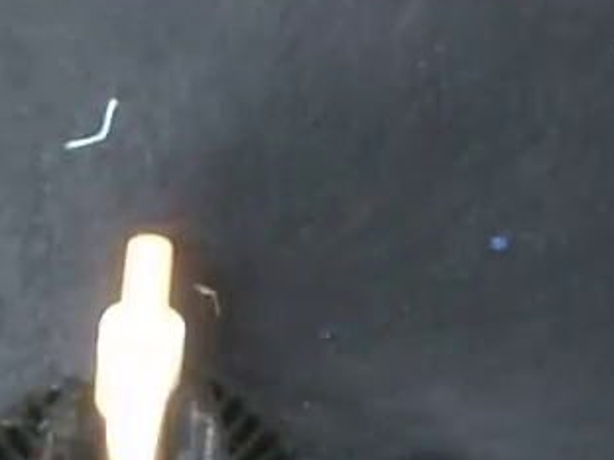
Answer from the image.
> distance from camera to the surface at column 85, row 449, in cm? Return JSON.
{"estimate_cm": 11.4}
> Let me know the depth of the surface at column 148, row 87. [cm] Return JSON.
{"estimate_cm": 11.7}
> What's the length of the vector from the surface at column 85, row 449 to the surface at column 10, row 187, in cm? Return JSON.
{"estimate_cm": 3.7}
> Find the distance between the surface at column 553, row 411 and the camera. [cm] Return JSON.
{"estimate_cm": 13.3}
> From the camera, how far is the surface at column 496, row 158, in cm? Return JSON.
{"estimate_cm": 12.3}
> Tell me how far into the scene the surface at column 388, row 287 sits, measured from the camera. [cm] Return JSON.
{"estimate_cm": 12.7}
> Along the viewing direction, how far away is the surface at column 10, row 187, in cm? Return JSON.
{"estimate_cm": 12.0}
